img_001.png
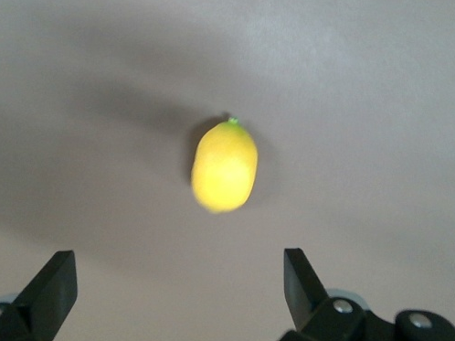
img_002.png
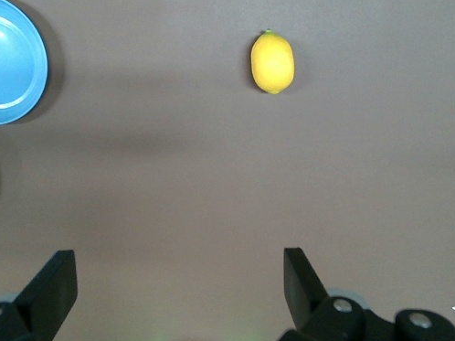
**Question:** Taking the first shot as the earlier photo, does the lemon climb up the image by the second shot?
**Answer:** yes

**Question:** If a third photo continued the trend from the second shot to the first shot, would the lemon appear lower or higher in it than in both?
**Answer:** lower

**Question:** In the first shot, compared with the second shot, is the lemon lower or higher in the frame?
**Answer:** lower

